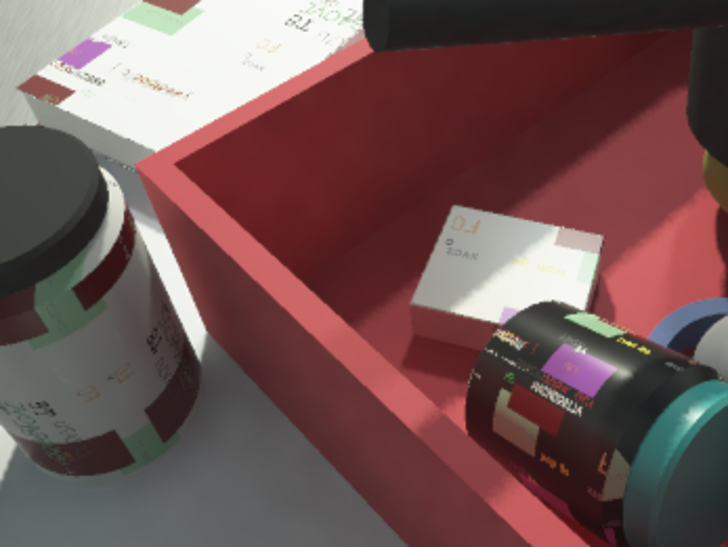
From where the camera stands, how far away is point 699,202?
47.5cm

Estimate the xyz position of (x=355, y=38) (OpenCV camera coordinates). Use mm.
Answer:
(-4, -157, 570)

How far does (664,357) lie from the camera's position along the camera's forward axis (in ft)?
1.010

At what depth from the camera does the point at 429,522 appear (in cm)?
32.1

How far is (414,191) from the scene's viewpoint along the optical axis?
1.607 ft

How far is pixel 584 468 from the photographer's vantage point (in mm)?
298

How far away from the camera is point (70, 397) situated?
352 millimetres

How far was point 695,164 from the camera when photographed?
1.621 ft

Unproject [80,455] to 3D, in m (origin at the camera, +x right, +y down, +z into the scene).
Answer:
(-0.120, 0.078, 0.384)

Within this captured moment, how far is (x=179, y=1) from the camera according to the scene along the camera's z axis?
61.2cm

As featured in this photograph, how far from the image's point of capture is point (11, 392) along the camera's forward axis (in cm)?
34.6

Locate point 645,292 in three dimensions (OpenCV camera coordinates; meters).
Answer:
(0.149, 0.010, 0.439)
